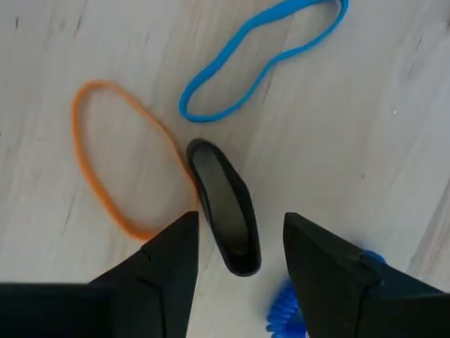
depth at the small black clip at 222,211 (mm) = 132
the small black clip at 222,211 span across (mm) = 21
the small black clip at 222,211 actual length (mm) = 60
